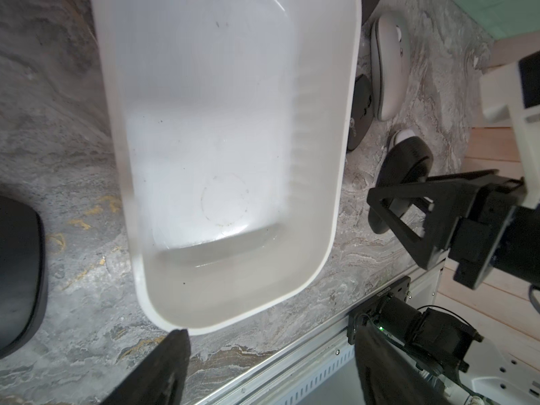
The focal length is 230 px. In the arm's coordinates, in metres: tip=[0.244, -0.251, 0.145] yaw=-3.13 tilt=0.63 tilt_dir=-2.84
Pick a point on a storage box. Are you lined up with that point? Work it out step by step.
Storage box: at (312, 140)
Spot straight below the gripper: (186, 231)
Gap right in the picture ~ 0.113 m
Gap up in the picture ~ 0.070 m
Picture right, in the arm's axes = (cos(yaw), sin(yaw)) = (cos(-3.13), sin(-3.13)) = (-1.000, -0.012)
Picture up, in the arm's axes = (-sin(yaw), cos(yaw)) = (0.012, -1.000)
Move = gap right * picture right + gap up * picture up = 0.113 * (-1.000, -0.012) + 0.070 * (0.012, -1.000) = (-0.112, -0.071) m
New position = tip + move = (0.244, -0.251) + (-0.112, -0.071) = (0.132, -0.322) m
Distance to move = sqrt((-0.112)**2 + (-0.071)**2) = 0.133 m
Lined up (within 0.02 m)? 0.133 >= 0.02, so no
